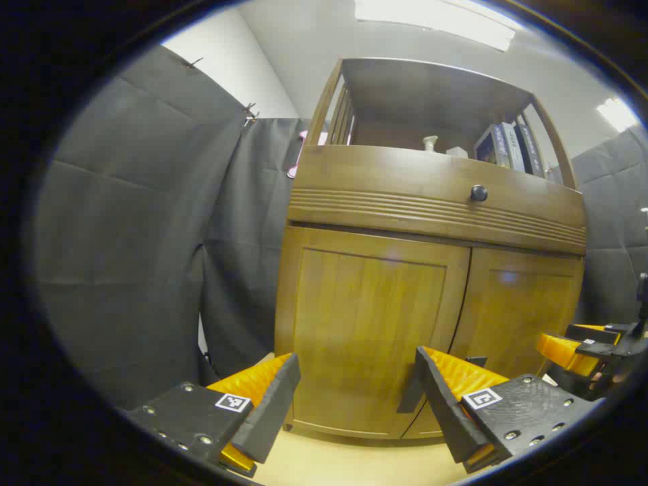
Q1. Work out how far the shoe cabinet at (435,202) is from the camera's viewpoint.
A1. Around 0.331 meters

Q2. Work out how far the spot at pixel (505,206) is from the camera's viewpoint.
A2. Around 0.298 meters

Q3. Work out how far the spot at pixel (471,140) is from the camera's viewpoint.
A3. Around 0.643 meters

Q4. Work out how far the spot at pixel (360,192) is from the camera's viewpoint.
A4. Around 0.360 meters

